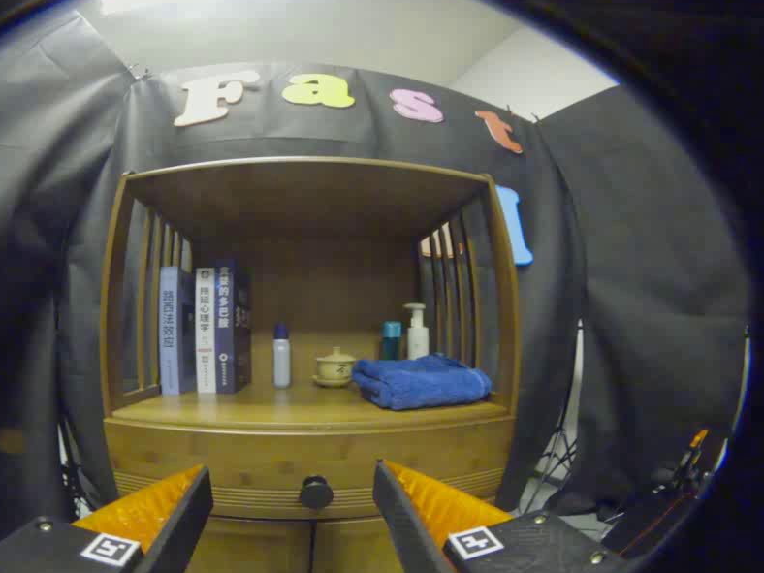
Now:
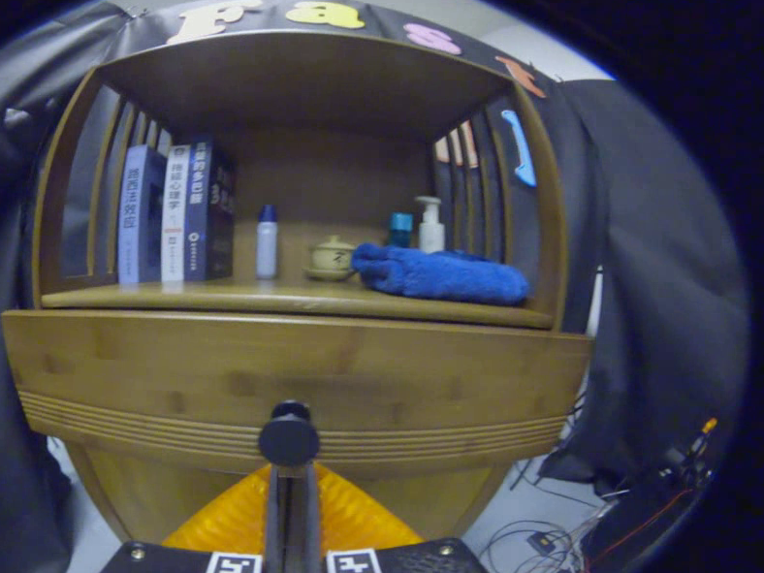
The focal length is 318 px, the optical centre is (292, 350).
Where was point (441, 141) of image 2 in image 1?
[425, 240]
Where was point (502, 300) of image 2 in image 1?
[469, 400]
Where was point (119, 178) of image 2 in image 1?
[156, 296]
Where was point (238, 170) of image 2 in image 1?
[252, 283]
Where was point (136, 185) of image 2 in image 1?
[171, 308]
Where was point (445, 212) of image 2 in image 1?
[429, 310]
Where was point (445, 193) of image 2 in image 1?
[429, 286]
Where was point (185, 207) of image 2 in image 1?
[214, 330]
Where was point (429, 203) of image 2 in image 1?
[415, 309]
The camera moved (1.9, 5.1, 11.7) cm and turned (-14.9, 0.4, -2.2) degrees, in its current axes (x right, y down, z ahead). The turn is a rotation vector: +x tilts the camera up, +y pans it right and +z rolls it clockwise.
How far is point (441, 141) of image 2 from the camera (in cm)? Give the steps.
Match in image 1: (425, 240)
Lens distortion: too large to triangulate
Depth ~ 45.3 cm
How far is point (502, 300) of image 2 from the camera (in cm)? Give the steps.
Match in image 1: (469, 400)
Lens distortion: too large to triangulate
Depth ~ 28.3 cm
